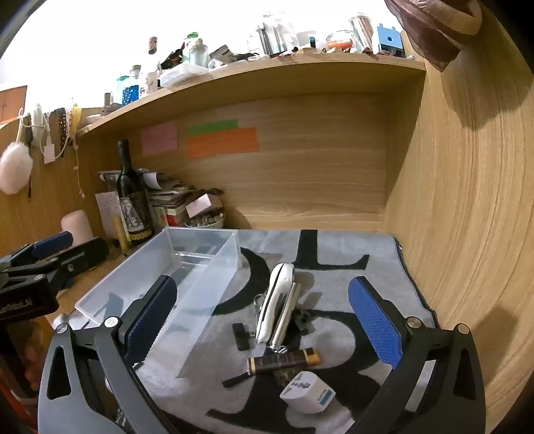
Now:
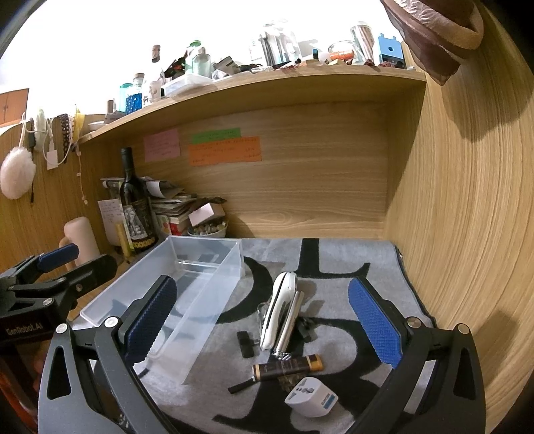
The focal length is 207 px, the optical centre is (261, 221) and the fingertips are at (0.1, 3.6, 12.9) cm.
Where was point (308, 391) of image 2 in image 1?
[304, 386]
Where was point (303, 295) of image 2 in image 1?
[300, 287]
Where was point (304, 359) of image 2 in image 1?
[300, 353]
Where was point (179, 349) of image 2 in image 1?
[174, 342]
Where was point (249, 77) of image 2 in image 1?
[245, 66]
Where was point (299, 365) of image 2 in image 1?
[295, 358]
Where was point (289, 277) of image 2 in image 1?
[286, 268]
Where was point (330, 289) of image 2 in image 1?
[328, 281]
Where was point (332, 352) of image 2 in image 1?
[330, 346]
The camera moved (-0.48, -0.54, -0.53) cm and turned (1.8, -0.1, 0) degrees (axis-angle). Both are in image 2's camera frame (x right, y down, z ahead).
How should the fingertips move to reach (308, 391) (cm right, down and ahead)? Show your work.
Same point in image 1: (304, 386)
Lens distortion: too large to triangulate
Estimated depth ≈ 13.3 cm
Right of the camera ≈ 4.2 cm
Down from the camera ≈ 15.1 cm
From the fingertips = (right, down, depth) − fingertips = (4.2, 15.1, 13.3) − (0.1, 3.6, 12.9) = (4.1, 11.5, 0.4) cm
Would the fingertips close on that exact spot? no
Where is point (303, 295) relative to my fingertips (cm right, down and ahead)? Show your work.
Same point in image 1: (300, 287)
Lens distortion: small
With the camera's turn undone = (300, 287) rotated by (-1.8, 0.1, 0) degrees = (301, 294)
Disparity in x = 301 − 303 = -2 px, too small to triangulate
Estimated depth ≈ 28.3 cm
Right of the camera ≈ 6.1 cm
Down from the camera ≈ 10.7 cm
From the fingertips = (right, down, depth) − fingertips = (6.1, 10.7, 28.3) − (0.1, 3.6, 12.9) = (6.0, 7.1, 15.4) cm
Would the fingertips close on that exact spot? no
